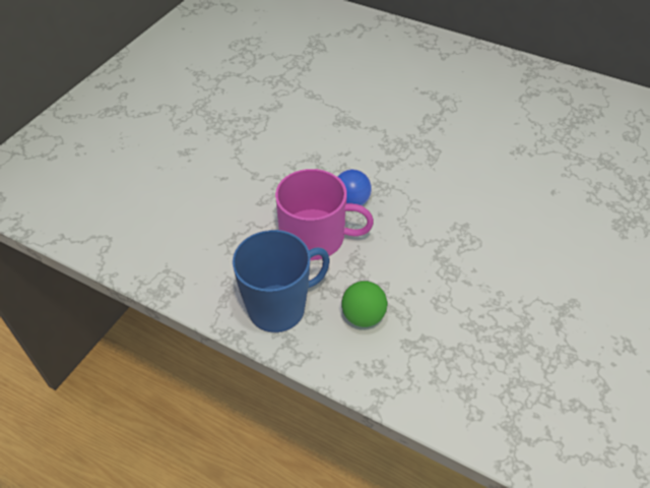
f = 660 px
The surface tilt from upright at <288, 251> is 4°.
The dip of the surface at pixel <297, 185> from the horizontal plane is 89°.
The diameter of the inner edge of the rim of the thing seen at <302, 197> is 3.5 inches.
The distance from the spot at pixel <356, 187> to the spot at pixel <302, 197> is 3.1 inches.
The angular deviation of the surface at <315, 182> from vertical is 1°.
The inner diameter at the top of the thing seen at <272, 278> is 3.4 inches.
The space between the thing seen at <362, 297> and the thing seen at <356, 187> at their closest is 5.8 inches.
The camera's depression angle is 50°.
